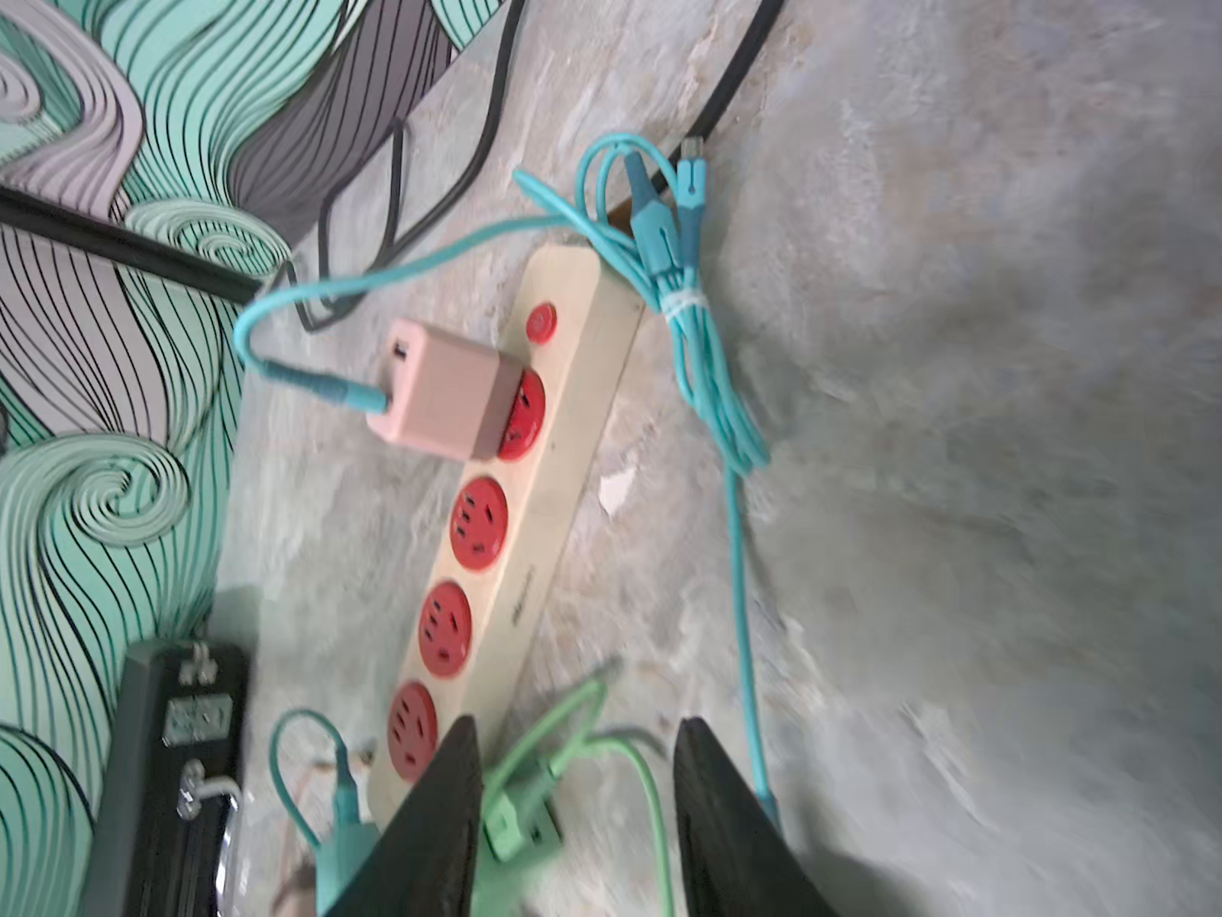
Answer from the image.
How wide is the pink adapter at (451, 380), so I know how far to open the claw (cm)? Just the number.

4.8

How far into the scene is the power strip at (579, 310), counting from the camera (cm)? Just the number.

19.3

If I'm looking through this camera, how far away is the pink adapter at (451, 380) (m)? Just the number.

0.182

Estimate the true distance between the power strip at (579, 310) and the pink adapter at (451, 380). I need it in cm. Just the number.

5.3

